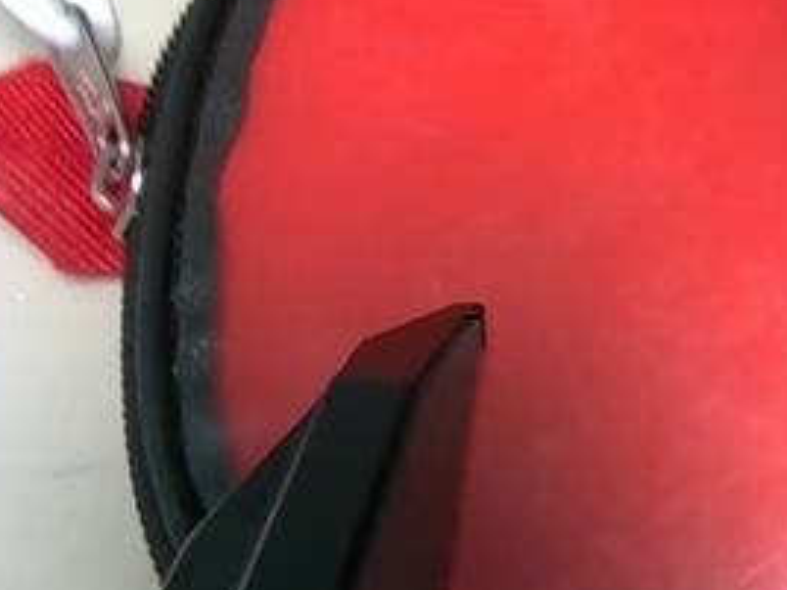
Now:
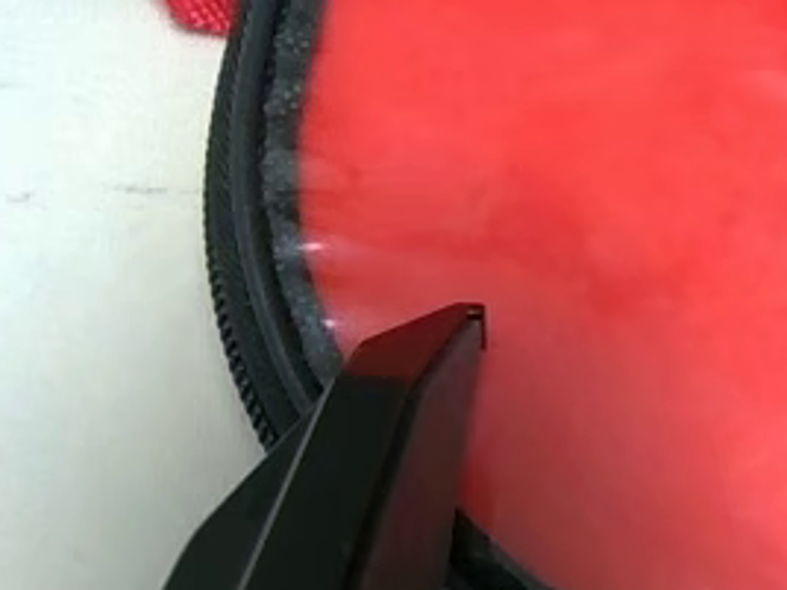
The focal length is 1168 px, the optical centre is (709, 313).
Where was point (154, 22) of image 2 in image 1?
[38, 278]
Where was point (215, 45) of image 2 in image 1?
[110, 287]
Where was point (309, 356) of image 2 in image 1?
out of view
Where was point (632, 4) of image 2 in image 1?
[538, 195]
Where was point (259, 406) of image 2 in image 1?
out of view
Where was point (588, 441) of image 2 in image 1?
out of view
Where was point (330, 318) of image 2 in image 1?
out of view
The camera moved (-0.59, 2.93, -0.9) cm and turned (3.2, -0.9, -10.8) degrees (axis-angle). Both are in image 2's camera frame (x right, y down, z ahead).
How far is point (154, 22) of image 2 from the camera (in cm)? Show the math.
In image 1: (38, 278)
Lens distortion: small
Corrected for the turn = (38, 278) rotated by (-3.2, 0.9, 10.8) degrees = (76, 221)
Parallax in y = 221 - 22 = 199 px
Pixels from centre = 221 - 313 = -92 px
Depth = (focal length * move down - pixels from centre * move ahead) / parallax = (1168 * 2.93 - (-92) * (-0.9)) / 199 = (3422.24 - 82.8) / 199 = 3339.44 / 199 = 16.8 cm
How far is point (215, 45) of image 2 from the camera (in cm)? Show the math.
In image 1: (110, 287)
Lens distortion: small
Corrected for the turn = (110, 287) rotated by (-3.2, 0.9, 10.8) degrees = (143, 243)
Parallax in y = 243 - 45 = 198 px
Pixels from centre = 243 - 313 = -70 px
Depth = (focal length * move down - pixels from centre * move ahead) / parallax = (1168 * 2.93 - (-70) * (-0.9)) / 198 = (3422.24 - 63) / 198 = 3359.24 / 198 = 17.0 cm
